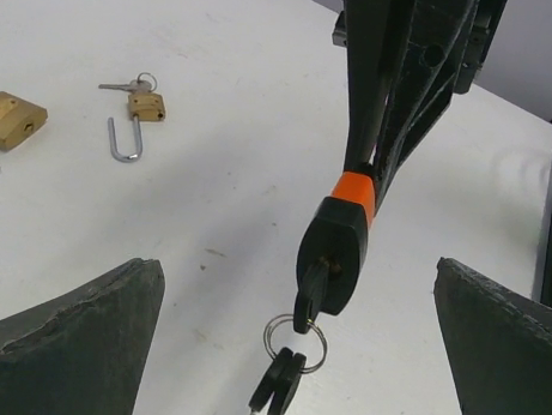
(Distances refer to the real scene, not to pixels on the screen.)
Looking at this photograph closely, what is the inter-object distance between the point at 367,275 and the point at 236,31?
363 mm

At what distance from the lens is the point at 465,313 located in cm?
11.8

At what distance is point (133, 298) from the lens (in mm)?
127

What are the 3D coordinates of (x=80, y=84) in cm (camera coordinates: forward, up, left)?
(43.4, 11.2, 17.7)

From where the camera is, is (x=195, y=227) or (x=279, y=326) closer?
(x=279, y=326)

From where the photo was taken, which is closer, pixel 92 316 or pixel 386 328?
pixel 92 316

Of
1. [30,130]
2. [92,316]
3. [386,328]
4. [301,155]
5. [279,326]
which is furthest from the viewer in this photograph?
[301,155]

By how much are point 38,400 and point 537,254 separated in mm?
453

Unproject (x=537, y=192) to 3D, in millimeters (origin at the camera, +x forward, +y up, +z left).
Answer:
(504, 16, -288)

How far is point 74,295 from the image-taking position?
10.9 cm

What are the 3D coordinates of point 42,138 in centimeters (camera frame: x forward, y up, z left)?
(37.6, 5.4, 18.4)

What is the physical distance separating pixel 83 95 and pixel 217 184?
15.1cm

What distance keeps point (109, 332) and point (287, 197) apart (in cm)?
29.4

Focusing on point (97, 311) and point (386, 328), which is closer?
point (97, 311)

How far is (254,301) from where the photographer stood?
1.054 feet

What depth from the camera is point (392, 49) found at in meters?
0.192

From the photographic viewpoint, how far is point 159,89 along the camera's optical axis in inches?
18.03

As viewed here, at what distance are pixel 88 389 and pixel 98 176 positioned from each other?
285 mm

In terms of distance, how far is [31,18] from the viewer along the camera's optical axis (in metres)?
0.487

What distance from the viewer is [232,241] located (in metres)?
0.353

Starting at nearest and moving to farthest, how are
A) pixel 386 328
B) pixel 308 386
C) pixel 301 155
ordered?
pixel 308 386 → pixel 386 328 → pixel 301 155

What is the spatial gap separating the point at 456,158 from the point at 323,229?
39.0cm

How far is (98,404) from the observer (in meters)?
0.106
